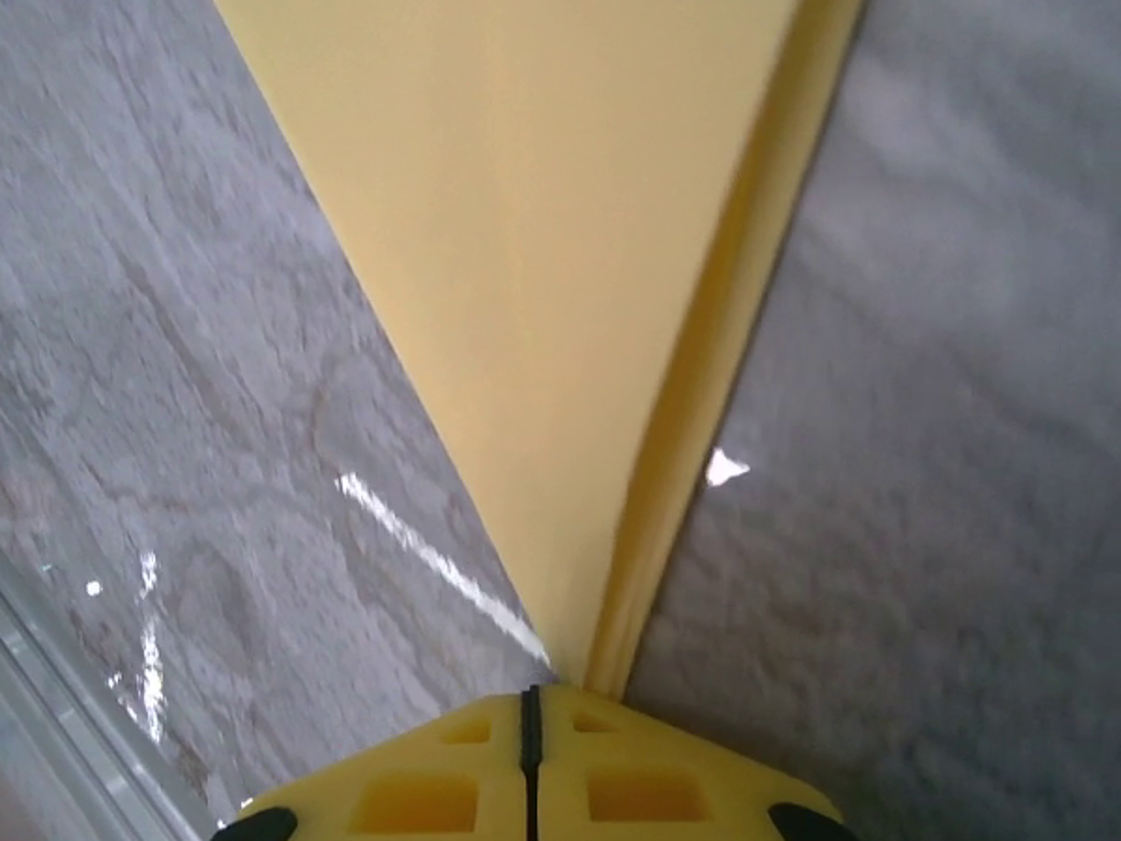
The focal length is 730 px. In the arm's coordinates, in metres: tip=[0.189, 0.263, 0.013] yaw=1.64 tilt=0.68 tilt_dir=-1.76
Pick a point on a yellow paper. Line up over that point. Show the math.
Yellow paper: pixel (553, 182)
Where the gripper would land: (549, 713)
Gap right in the picture ≈ 0.005 m
Gap up in the picture ≈ 0.066 m
Picture right, in the arm's axes = (cos(yaw), sin(yaw)) = (cos(1.64), sin(1.64)) = (-0.069, 0.998)
Picture up, in the arm's axes = (-sin(yaw), cos(yaw)) = (-0.998, -0.069)
Move = gap right × picture right + gap up × picture up = 0.005 × (-0.069, 0.998) + 0.066 × (-0.998, -0.069) = (-0.066, 0.000) m
New position = tip + move = (0.189, 0.263) + (-0.066, 0.000) = (0.123, 0.263) m
Distance to move = √((-0.066)² + 0.000²) = 0.066 m
Lined up already (within 0.02 m)? 0.066 ≥ 0.02, so no
